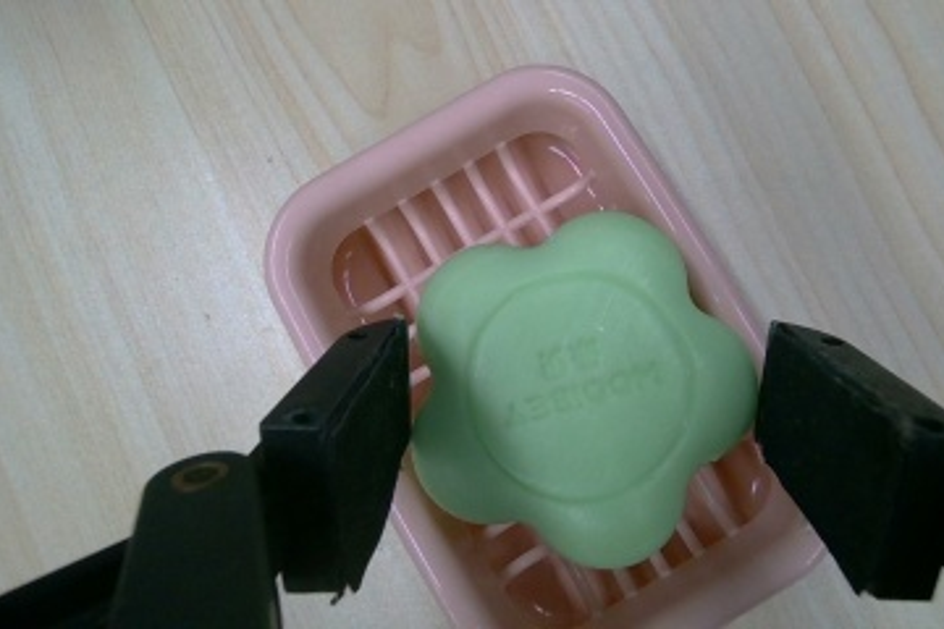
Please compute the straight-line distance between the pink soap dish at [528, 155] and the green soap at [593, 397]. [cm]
Best guess: 5.9cm.
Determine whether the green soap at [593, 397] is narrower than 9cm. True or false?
true
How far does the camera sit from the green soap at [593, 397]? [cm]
9.3cm, roughly.
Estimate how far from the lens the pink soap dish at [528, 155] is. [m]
The depth is 0.125m.
